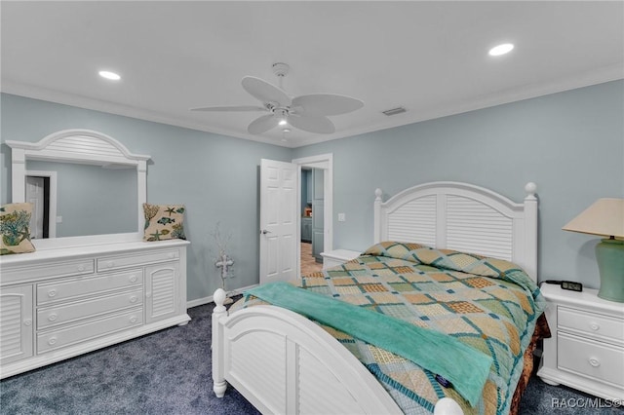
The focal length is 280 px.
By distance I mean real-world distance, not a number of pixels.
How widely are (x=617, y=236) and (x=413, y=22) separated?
189 cm

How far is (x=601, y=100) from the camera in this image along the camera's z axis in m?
2.17

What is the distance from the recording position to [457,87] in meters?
2.44

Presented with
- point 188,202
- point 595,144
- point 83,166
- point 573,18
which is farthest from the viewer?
point 188,202

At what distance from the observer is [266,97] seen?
5.53 ft

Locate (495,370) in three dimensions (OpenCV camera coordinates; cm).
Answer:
(79, 70, 118)

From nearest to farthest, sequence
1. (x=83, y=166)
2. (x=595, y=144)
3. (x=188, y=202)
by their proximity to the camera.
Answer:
(x=595, y=144)
(x=83, y=166)
(x=188, y=202)

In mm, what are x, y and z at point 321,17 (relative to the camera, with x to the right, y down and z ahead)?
(50, -1036, 1503)

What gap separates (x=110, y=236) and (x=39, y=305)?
33.1 inches

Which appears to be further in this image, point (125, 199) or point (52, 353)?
point (125, 199)

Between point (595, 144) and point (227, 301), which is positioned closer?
point (595, 144)

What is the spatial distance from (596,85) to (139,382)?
419cm

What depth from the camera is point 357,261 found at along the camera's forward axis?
2.83 metres

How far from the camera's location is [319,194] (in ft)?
20.5

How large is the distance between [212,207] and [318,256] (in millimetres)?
3003

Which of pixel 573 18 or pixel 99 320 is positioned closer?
pixel 573 18

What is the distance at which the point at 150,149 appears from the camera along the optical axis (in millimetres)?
3146

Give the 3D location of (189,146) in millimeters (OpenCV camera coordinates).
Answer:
(-1527, -760, 3451)

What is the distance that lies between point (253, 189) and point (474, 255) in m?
2.91

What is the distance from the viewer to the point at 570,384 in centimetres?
198

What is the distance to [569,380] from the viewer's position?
1.99 m

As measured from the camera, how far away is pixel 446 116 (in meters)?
2.97

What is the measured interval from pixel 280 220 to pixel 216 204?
0.97 m
